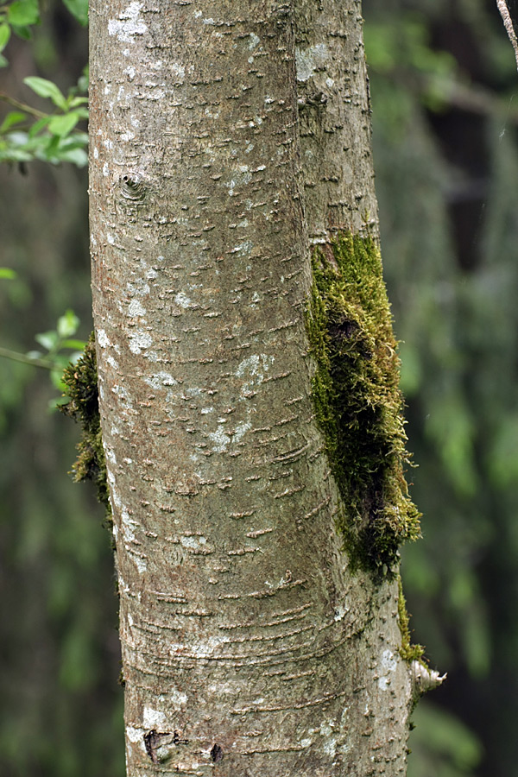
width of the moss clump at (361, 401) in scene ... 61 mm
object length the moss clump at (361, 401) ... 240 mm
